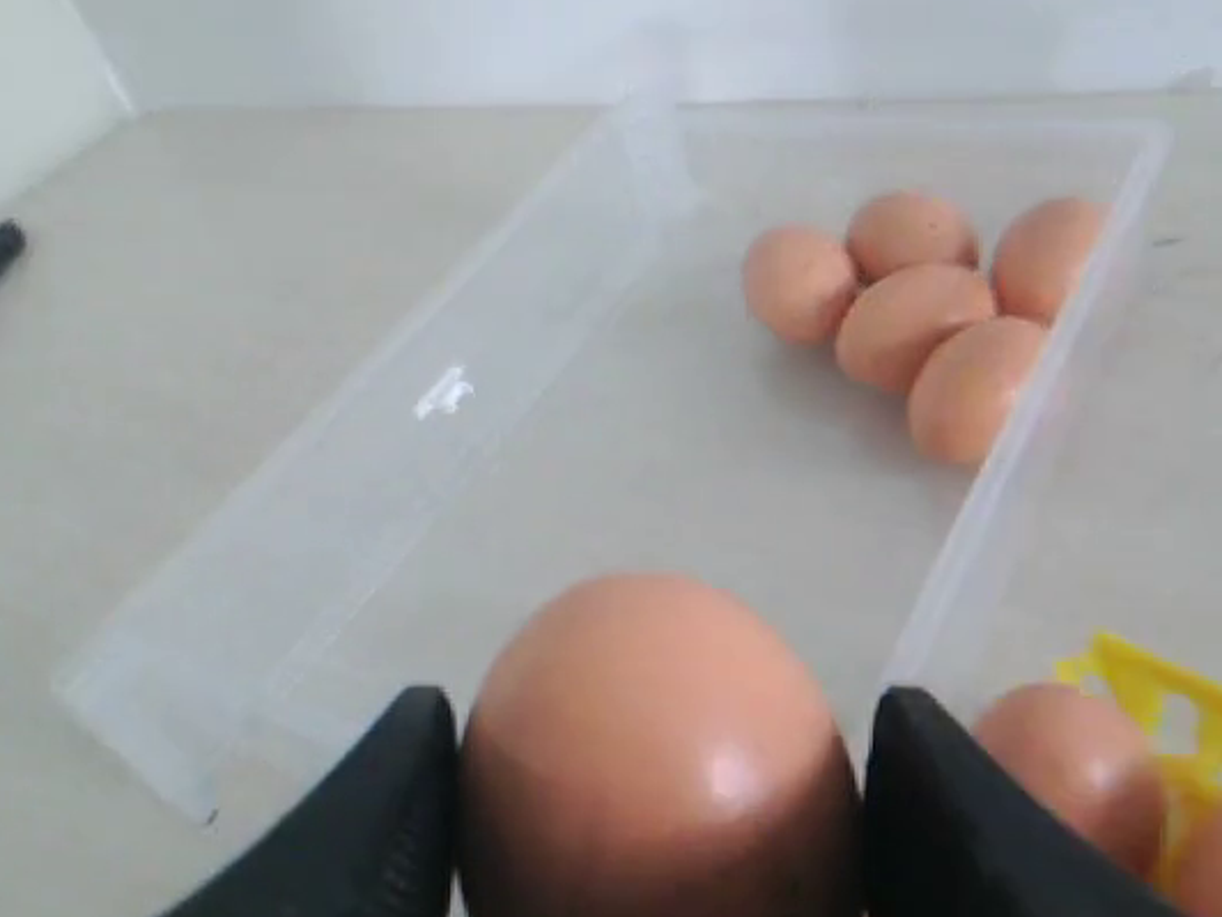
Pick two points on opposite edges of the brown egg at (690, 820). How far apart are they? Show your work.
True size ≈ 3.7 cm
Edge pixels: (462, 820), (857, 820)
Size in pixels = 857 - 462 = 395 px
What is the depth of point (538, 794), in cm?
9.8
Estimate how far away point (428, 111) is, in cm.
78.4
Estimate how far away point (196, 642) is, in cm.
39.4
